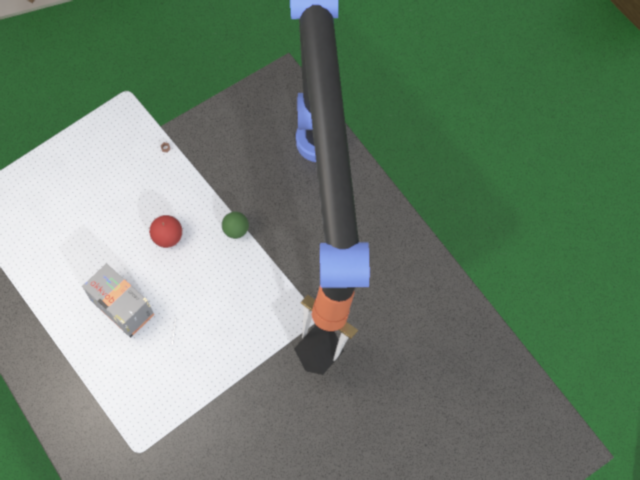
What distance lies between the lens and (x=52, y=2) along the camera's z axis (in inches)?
135.34

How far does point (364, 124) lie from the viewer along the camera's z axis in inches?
127.72

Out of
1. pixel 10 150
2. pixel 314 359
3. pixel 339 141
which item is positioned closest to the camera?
pixel 339 141

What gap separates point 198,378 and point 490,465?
0.59m

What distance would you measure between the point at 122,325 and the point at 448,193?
1.40 meters

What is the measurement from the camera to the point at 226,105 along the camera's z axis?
90.22 inches

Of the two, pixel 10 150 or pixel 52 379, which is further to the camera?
pixel 10 150

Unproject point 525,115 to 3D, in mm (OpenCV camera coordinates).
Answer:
(643, -389, 3248)

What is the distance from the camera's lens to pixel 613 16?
3.40 meters

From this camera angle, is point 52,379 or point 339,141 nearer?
point 339,141

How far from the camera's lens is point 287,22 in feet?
11.18

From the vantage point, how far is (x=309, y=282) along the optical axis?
83.33 inches

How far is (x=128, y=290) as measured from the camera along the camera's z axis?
2027 mm

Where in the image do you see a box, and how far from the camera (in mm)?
[118,300], 2019 mm

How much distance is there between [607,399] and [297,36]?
4.903 ft

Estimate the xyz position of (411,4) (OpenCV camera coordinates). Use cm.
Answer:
(30.2, -77.7, 342.8)

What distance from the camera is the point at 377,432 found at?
1.99m

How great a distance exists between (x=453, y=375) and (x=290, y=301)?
1.170 ft
